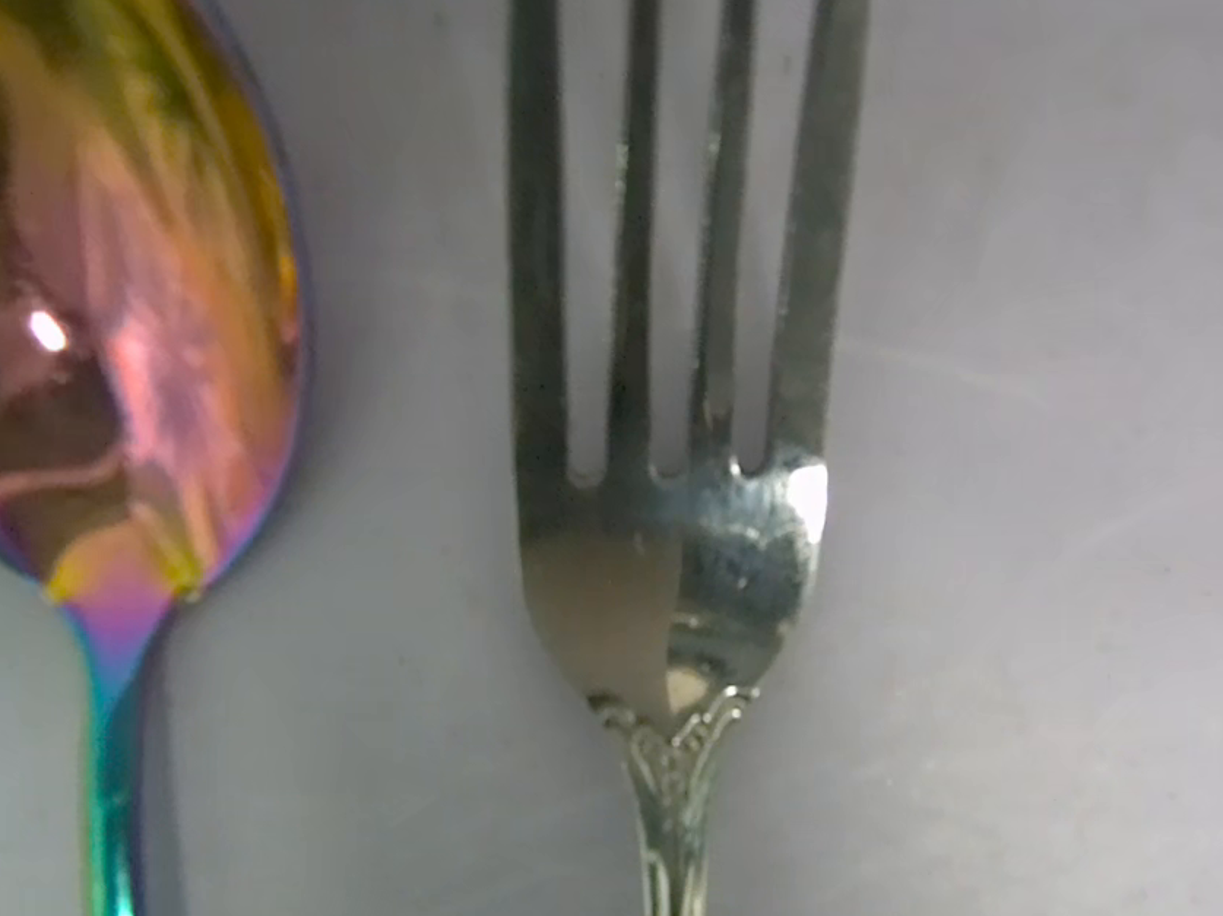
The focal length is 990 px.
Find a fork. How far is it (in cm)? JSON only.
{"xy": [668, 564], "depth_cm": 8.6}
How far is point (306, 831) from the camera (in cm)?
9.5
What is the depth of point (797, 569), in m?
0.087
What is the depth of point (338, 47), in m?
0.082
